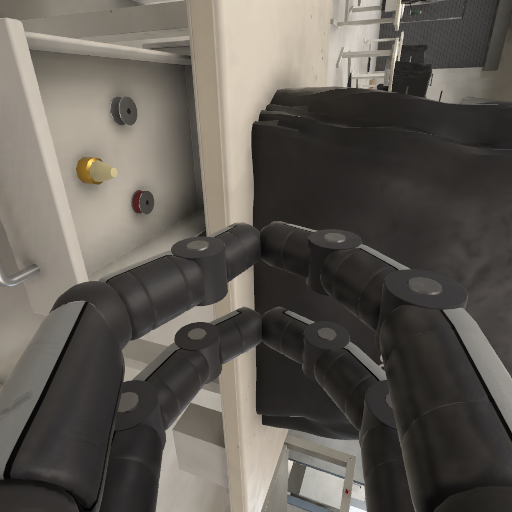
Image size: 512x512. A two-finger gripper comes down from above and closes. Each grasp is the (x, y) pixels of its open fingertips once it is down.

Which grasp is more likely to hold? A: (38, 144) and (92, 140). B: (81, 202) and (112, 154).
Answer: B

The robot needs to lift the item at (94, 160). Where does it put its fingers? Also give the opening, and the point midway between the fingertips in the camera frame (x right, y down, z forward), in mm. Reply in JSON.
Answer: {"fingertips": [[65, 172], [111, 164]], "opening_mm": 57, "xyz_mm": [-157, -83, 332]}

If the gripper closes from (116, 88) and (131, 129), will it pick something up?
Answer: Yes

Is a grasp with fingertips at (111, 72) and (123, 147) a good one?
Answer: Yes

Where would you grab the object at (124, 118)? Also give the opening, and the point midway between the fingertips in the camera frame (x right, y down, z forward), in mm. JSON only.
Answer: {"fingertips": [[117, 85], [124, 135]], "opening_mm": 48, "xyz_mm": [-141, -152, 366]}

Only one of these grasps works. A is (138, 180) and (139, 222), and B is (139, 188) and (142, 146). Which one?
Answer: A

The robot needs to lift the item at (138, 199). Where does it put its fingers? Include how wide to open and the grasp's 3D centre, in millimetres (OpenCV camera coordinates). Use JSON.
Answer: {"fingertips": [[138, 222], [141, 181]], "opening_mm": 48, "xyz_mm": [-137, -64, 413]}

